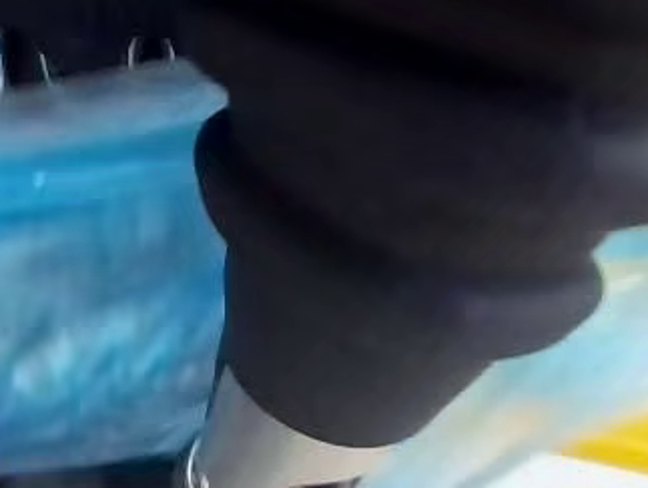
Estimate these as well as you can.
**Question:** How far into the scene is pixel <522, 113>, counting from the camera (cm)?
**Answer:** 7.2 cm

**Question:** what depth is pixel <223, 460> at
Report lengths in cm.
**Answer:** 12.0 cm

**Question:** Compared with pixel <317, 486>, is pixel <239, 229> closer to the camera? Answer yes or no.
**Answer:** yes

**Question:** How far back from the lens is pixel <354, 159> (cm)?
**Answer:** 7.5 cm

